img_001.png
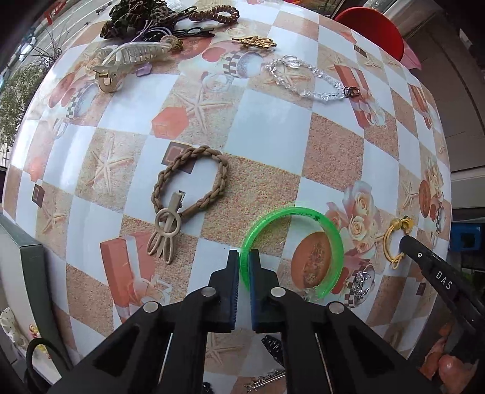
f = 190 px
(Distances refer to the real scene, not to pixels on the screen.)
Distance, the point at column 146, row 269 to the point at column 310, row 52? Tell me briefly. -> My estimate is 0.286 m.
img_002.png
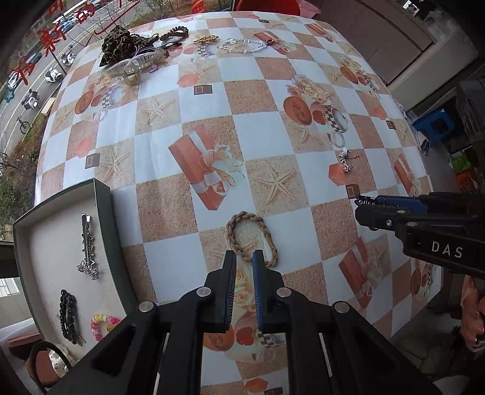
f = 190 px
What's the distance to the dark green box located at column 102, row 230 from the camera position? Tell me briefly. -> That's 0.144 m.
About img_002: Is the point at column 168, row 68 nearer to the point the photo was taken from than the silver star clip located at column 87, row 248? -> No.
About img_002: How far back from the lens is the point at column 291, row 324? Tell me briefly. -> Maybe 0.058 m.
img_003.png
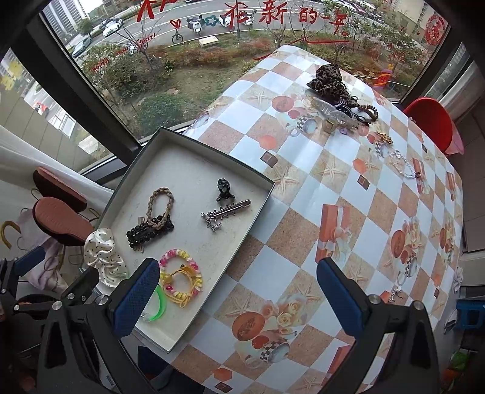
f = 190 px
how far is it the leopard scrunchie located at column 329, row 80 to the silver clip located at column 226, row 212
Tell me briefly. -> Approximately 0.358 m.
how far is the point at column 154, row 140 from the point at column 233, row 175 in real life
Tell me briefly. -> Looks like 0.151 m.
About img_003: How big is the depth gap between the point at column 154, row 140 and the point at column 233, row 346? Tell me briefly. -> 0.053 m farther.
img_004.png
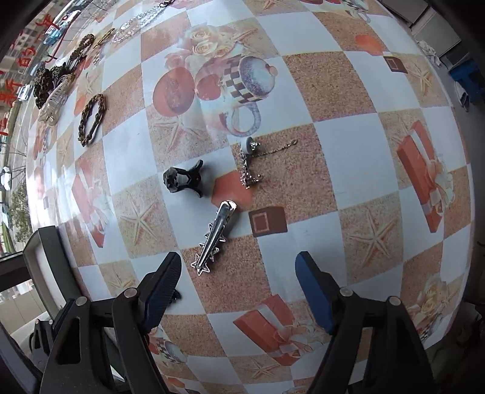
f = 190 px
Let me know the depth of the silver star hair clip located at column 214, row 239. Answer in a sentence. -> The silver star hair clip located at column 214, row 239 sits about 0.136 m away.
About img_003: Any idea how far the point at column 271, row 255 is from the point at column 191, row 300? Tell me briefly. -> Around 0.137 m.
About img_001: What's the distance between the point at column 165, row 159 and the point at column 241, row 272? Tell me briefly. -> ~0.104 m
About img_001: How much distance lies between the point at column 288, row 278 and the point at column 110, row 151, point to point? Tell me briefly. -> Roughly 0.187 m in a straight line.
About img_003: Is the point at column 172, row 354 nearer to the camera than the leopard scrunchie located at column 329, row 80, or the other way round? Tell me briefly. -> The point at column 172, row 354 is closer.
